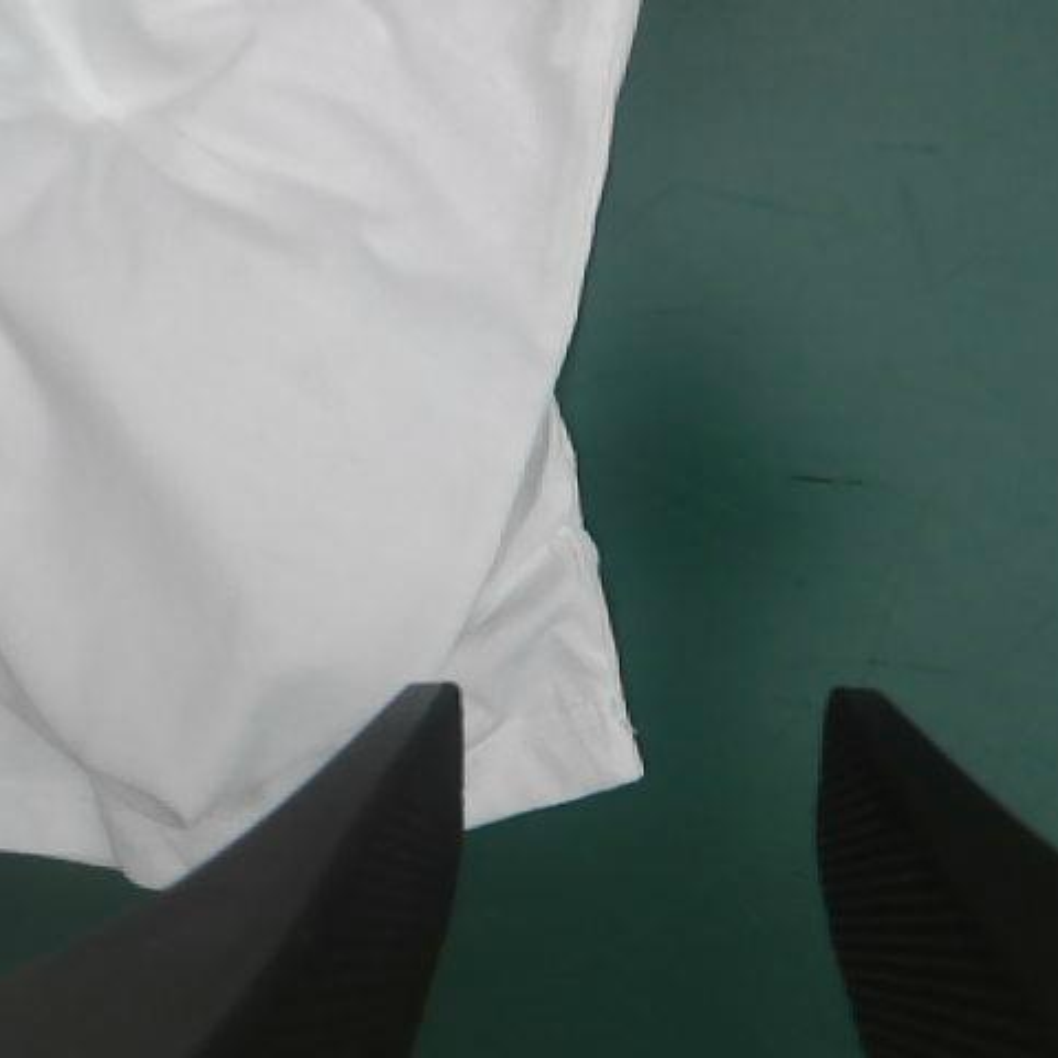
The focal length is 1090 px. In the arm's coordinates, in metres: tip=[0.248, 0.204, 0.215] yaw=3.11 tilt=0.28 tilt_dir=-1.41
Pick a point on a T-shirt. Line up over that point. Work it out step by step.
T-shirt: at (258, 441)
Where the gripper would land: (664, 565)
Offset right in the image ≈ -0.090 m
Offset up in the image ≈ 0.028 m
Image right, in the arm's axes = (cos(yaw), sin(yaw)) = (cos(3.11), sin(3.11)) = (-1.000, 0.032)
Image up, in the arm's axes = (-sin(yaw), cos(yaw)) = (-0.032, -1.000)
Move = offset right · image right + offset up · image up = -0.090 · (-1.000, 0.032) + 0.028 · (-0.032, -1.000) = (0.089, -0.031) m
Target = tip + move = (0.248, 0.204) + (0.089, -0.031) = (0.337, 0.173) m
Length of the move = √(0.089² + (-0.031)²) = 0.094 m
Already lined up (within 0.02 m)? 0.094 ≥ 0.02, so no
